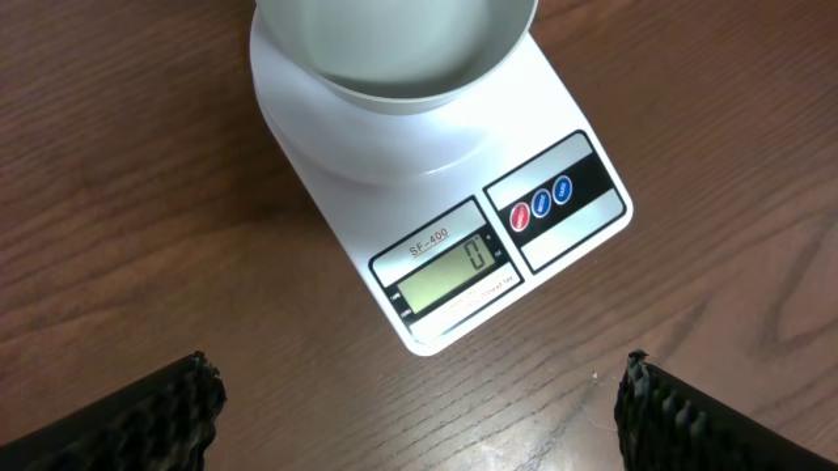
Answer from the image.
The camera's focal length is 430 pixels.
How far away from the fingertips is the white digital scale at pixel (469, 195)?
[A] 0.147 m
[B] 0.079 m
[C] 0.510 m
[D] 0.274 m
-> A
teleop check: sideways distance from claw to the blue TARE button at pixel (563, 187)?
[A] right 0.079 m
[B] left 0.079 m
-> A
How far must I translate sideways so my jaws align with the red round button at pixel (519, 216)?
[A] right 0.053 m
[B] left 0.053 m
-> A
Compute the distance along the gripper's forward axis from the finger tips to the red round button at pixel (519, 216).
[A] 0.080 m
[B] 0.143 m
-> B
